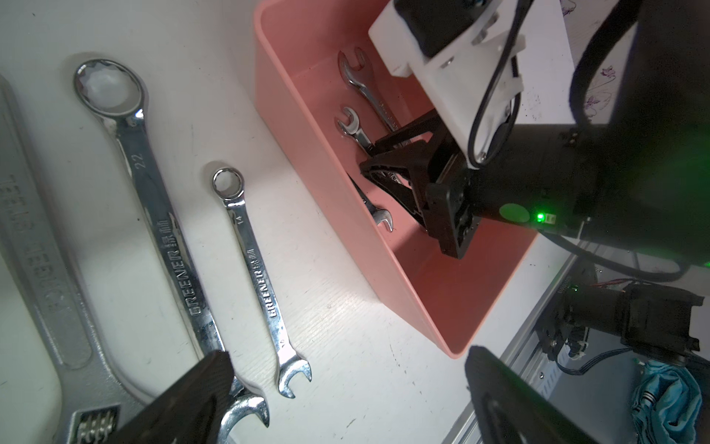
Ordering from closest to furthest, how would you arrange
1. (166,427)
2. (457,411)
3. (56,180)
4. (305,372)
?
(166,427), (56,180), (305,372), (457,411)

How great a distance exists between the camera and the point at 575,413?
0.43m

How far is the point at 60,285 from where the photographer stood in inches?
5.44

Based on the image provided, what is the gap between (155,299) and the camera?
0.16 m

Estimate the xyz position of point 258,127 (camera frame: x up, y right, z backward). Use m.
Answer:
(0.066, -0.071, -0.191)

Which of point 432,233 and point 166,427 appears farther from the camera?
point 432,233

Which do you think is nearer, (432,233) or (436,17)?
(436,17)

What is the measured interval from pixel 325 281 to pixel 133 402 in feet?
0.46

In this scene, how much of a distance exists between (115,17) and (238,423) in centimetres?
26.8

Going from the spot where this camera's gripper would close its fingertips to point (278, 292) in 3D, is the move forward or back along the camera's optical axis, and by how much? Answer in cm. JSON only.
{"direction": "forward", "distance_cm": 10.3}

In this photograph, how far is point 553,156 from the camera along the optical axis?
0.441ft

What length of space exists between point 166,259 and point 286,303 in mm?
88

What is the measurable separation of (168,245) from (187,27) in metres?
0.14

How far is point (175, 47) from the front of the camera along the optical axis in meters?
0.17

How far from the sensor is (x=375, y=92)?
238 millimetres

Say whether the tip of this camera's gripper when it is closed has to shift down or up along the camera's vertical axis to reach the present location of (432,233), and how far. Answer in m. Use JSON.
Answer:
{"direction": "up", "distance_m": 0.041}

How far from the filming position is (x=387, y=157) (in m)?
0.19

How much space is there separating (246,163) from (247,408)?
0.17 metres

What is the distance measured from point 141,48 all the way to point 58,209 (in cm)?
10.4

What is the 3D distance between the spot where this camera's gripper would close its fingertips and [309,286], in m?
0.12

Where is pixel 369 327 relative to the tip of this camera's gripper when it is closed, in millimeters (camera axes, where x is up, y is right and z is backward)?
(-47, 17, -144)

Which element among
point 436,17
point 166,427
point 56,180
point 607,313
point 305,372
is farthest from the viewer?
point 607,313

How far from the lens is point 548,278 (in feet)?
1.29

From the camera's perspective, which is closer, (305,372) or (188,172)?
(188,172)

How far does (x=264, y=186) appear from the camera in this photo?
193 millimetres

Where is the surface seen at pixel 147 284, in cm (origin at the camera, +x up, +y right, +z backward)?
(-3.9, -13.1, -16.0)

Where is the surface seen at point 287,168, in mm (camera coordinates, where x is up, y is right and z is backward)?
(38, -52, -201)
